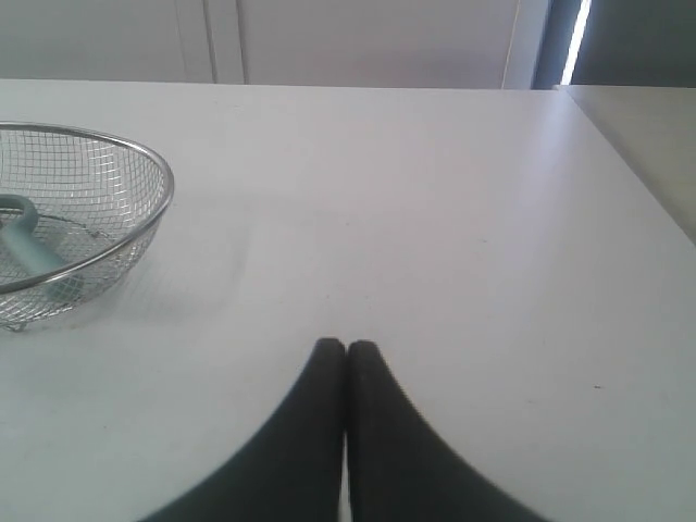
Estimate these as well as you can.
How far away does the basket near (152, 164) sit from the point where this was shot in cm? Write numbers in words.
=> Thirty-nine centimetres.
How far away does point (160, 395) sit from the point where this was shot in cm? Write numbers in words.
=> Thirty centimetres.
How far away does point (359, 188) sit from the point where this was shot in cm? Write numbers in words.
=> Forty-nine centimetres.
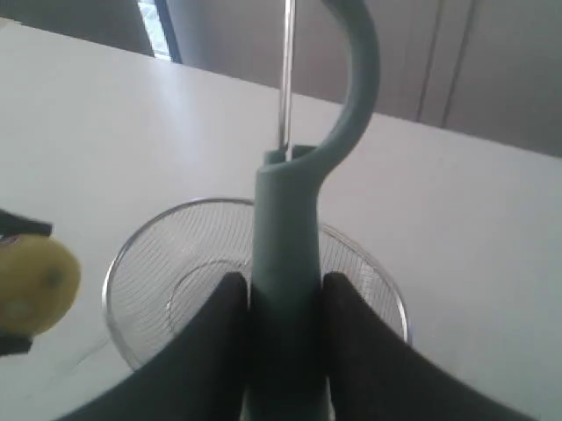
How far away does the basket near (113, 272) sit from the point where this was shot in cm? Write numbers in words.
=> Forty-four centimetres.
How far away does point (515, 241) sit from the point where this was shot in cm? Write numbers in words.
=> Fifty-one centimetres.
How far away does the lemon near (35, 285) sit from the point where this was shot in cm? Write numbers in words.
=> Twenty-three centimetres.
